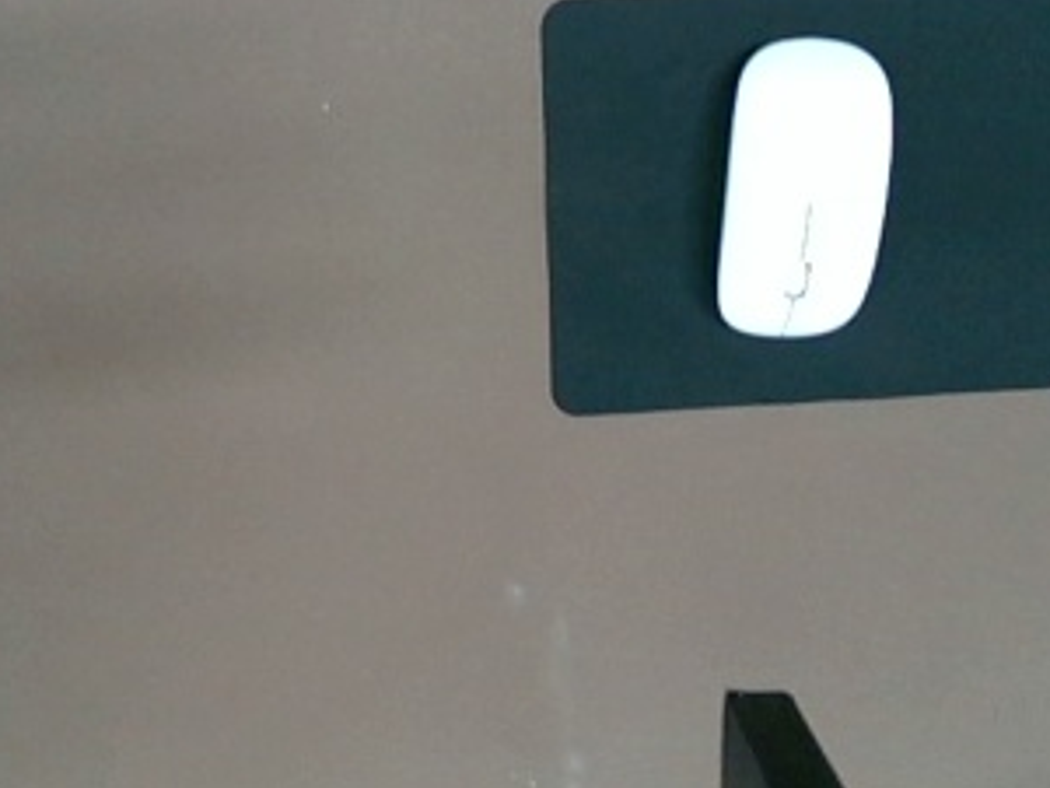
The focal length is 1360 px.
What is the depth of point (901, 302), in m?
0.521
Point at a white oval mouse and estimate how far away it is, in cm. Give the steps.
Pixel: (810, 131)
Endpoints: (791, 336), (822, 40)
Size in the image = sqrt((822 - 791)**2 + (336 - 40)**2) = 298 px
Physical size ~ 11.1 cm
Depth = focal length * physical size / size in the image = 1360 * 11.1 / 298 = 50.7 cm
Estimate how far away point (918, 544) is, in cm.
54.9
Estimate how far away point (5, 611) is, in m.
0.547
